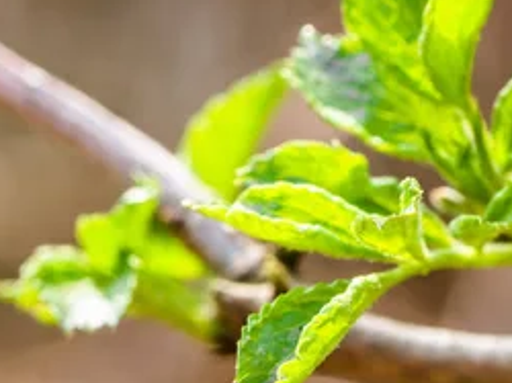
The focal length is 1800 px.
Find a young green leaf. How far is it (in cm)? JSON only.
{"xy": [324, 222], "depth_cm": 14.7}
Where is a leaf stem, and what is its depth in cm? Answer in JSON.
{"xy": [492, 257], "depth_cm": 15.5}
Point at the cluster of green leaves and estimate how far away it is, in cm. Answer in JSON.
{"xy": [334, 185], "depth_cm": 15.8}
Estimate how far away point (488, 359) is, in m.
0.167
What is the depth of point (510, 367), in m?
0.166
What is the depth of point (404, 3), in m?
0.165
